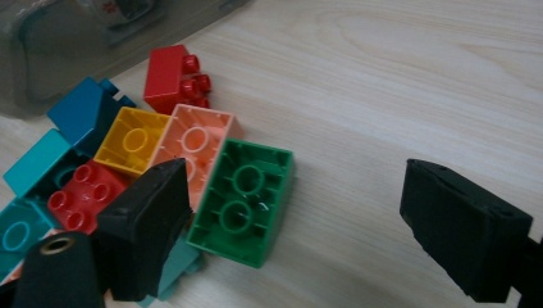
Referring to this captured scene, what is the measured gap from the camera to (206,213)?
0.380ft

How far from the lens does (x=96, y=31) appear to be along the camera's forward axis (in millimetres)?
199

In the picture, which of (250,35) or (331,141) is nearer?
(331,141)

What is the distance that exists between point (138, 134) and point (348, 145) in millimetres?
107

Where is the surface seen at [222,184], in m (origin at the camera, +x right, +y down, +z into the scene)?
(-0.021, 0.013, 0.123)

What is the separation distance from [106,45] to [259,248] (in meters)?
0.182

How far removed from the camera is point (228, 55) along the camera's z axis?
0.178 meters

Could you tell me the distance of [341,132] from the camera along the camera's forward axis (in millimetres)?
143

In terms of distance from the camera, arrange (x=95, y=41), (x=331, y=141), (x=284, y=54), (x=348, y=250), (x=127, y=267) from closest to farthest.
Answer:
(x=127, y=267)
(x=348, y=250)
(x=331, y=141)
(x=284, y=54)
(x=95, y=41)

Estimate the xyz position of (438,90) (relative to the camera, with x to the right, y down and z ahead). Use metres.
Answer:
(0.086, -0.032, 0.142)

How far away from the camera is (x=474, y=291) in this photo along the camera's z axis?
0.064 m

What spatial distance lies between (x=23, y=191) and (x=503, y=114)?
22.7 centimetres

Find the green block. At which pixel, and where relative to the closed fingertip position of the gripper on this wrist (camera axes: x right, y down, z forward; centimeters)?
(243,199), offset (-2.1, 1.3, 0.9)

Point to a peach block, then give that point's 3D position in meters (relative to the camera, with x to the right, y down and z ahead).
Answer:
(195, 141), at (-0.037, -0.006, 0.135)

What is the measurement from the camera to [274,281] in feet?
0.397

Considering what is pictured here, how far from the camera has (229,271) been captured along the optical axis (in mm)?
126

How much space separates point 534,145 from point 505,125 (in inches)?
0.55

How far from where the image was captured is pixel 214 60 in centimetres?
17.8

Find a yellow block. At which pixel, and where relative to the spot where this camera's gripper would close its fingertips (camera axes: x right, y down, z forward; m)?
[133, 139], offset (-0.079, -0.014, 0.030)

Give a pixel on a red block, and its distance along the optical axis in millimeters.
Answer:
[172,76], 137 millimeters

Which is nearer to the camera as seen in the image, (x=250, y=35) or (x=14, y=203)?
(x=14, y=203)
